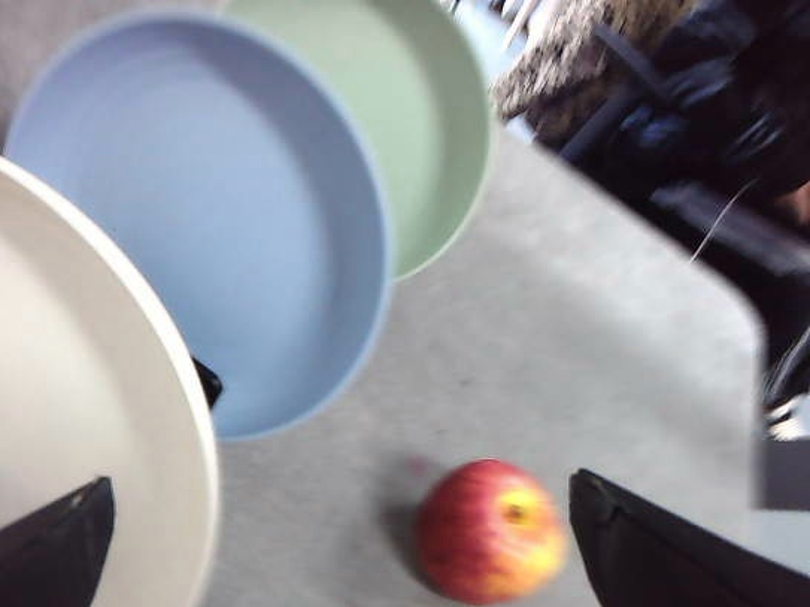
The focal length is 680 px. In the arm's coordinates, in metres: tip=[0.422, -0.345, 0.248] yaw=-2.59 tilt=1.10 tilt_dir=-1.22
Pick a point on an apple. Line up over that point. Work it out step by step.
Apple: at (490, 533)
Spot straight below the gripper: below the picture
Offset right in the picture ~ 0.141 m
Offset up in the picture ~ 0.089 m
Picture right, in the arm's axes = (cos(yaw), sin(yaw)) = (cos(-2.59), sin(-2.59)) = (-0.852, -0.524)
Picture up, in the arm's axes = (-sin(yaw), cos(yaw)) = (0.524, -0.852)
Move = offset right * picture right + offset up * picture up = 0.141 * (-0.852, -0.524) + 0.089 * (0.524, -0.852) = (-0.073, -0.150) m
Goal = tip + move = (0.422, -0.345) + (-0.073, -0.150) = (0.349, -0.495) m
Distance to move = sqrt((-0.073)**2 + (-0.150)**2) = 0.167 m
Lined up to begin with (within 0.02 m)? 0.167 >= 0.02, so no
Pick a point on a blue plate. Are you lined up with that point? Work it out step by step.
Blue plate: at (191, 137)
Spot straight below the gripper: below the picture
Offset right in the picture ~ -0.046 m
Offset up in the picture ~ 0.225 m
Picture right, in the arm's axes = (cos(yaw), sin(yaw)) = (cos(-2.59), sin(-2.59)) = (-0.852, -0.524)
Picture up, in the arm's axes = (-sin(yaw), cos(yaw)) = (0.524, -0.852)
Move = offset right * picture right + offset up * picture up = -0.046 * (-0.852, -0.524) + 0.225 * (0.524, -0.852) = (0.157, -0.168) m
Goal = tip + move = (0.422, -0.345) + (0.157, -0.168) = (0.579, -0.513) m
Distance to move = sqrt(0.157**2 + (-0.168)**2) = 0.230 m
Lined up (within 0.02 m)? 0.230 >= 0.02, so no
